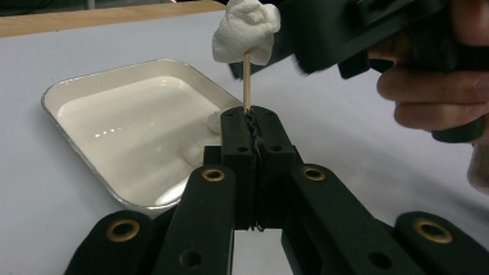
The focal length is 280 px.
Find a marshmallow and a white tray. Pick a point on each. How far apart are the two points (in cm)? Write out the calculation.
Marshmallow: at (245, 28), depth: about 10.7 cm
White tray: at (77, 88), depth: about 24.4 cm
Difference across the image: about 13.6 cm
Depth difference = 24.4 - 10.7 = 13.7 cm
Distance = sqrt(difference across the image^2 + depth difference^2) = sqrt(13.6^2 + 13.7^2) = 19.3 cm
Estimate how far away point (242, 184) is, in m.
0.080
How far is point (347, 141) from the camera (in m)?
0.303
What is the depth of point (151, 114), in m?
0.257
